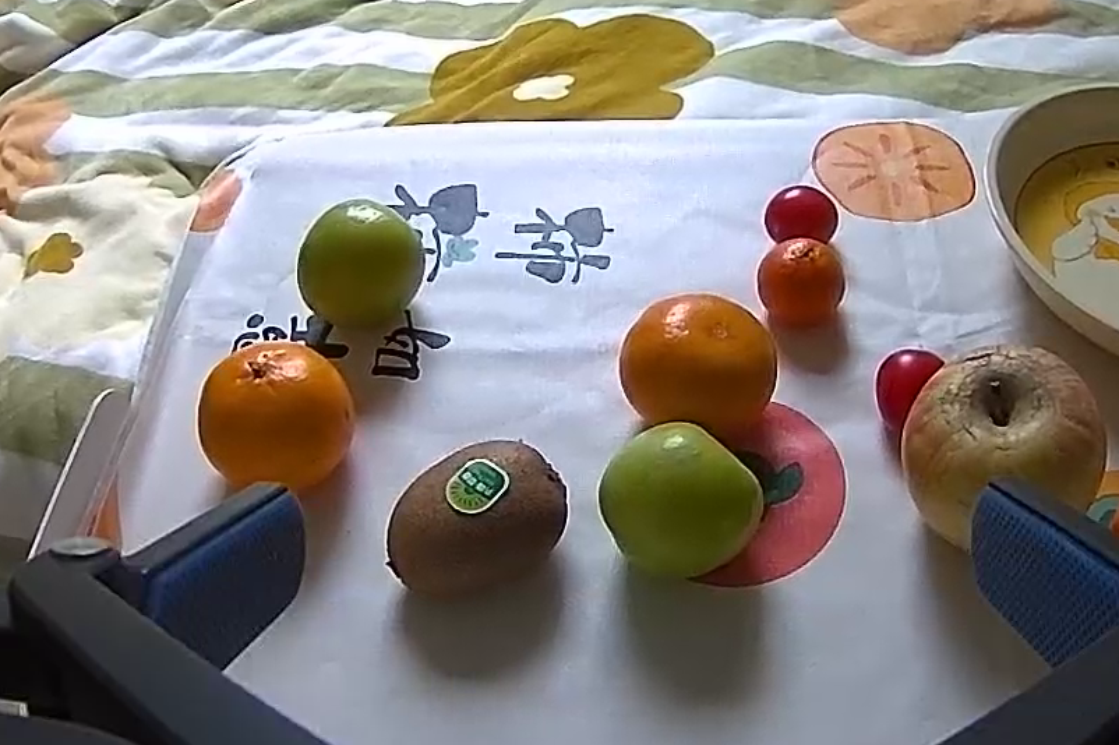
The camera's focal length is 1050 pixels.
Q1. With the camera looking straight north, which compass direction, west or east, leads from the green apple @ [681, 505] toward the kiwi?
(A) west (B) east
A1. (A) west

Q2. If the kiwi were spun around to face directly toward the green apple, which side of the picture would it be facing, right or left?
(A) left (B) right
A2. (B) right

